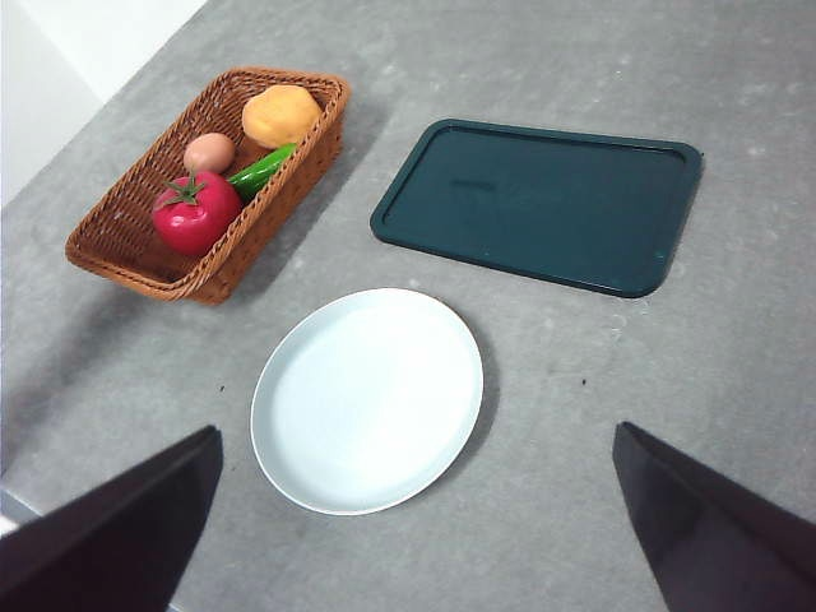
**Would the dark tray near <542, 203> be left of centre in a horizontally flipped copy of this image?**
Yes

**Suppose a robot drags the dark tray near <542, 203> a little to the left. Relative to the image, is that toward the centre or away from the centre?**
Toward the centre

